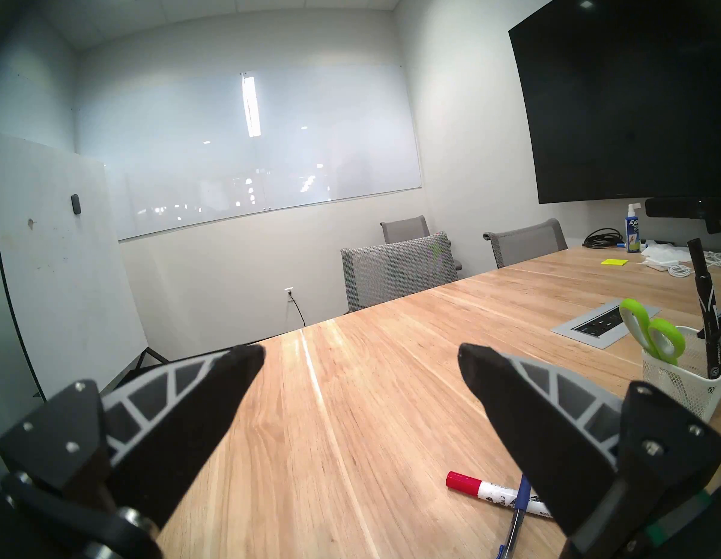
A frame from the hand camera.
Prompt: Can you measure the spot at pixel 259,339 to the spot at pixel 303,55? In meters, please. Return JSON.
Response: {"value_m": 2.54}

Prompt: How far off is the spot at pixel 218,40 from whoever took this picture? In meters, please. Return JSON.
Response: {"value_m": 2.11}

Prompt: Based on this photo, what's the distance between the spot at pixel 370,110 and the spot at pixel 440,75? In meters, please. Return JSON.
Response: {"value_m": 0.70}

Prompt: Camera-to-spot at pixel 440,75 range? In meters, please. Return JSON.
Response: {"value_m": 2.11}

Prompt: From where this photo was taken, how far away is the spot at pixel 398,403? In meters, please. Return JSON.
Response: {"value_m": 0.44}

